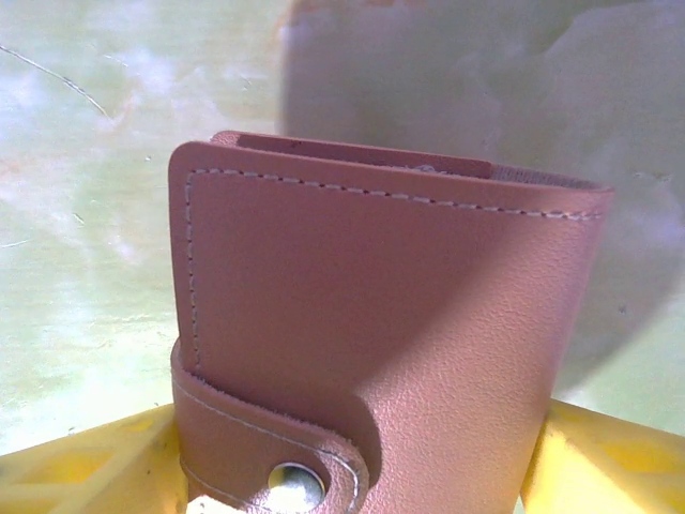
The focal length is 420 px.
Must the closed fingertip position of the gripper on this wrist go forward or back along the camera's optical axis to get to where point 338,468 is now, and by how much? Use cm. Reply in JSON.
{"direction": "back", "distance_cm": 2.6}

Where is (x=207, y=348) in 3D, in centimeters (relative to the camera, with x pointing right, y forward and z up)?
(-2.4, 7.1, -1.5)

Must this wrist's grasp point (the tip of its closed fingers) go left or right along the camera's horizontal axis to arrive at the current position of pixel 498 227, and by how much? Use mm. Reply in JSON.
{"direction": "right", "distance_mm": 18}

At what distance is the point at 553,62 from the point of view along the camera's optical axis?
91mm

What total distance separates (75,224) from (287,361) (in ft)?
0.224

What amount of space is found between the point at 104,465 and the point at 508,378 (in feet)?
0.214

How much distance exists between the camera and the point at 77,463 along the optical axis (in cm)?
7.1

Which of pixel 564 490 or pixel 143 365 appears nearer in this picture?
pixel 564 490

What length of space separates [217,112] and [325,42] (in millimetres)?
28

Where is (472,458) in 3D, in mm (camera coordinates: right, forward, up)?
(21, 68, -33)

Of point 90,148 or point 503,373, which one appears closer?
point 503,373

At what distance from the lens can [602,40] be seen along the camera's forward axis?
9.0cm

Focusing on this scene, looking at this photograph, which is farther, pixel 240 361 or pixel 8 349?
pixel 8 349

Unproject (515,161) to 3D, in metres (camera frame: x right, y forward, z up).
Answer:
(0.040, 0.098, 0.023)

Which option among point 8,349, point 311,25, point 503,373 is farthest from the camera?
point 8,349

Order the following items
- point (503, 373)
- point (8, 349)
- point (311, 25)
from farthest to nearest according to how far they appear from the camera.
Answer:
point (8, 349), point (311, 25), point (503, 373)

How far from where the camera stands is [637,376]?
11.6cm

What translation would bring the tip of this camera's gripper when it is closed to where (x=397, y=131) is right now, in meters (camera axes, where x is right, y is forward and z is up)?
(0.010, 0.002, 0.065)

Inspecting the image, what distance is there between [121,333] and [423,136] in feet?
0.297

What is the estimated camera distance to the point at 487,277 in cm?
5.7

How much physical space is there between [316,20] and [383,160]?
0.039m

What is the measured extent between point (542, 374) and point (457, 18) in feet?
0.241

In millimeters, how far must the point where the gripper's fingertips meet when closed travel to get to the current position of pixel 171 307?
53

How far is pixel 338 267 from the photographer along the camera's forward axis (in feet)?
0.200

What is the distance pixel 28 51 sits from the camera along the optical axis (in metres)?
0.088

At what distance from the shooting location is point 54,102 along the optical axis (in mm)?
91

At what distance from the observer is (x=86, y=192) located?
97 mm
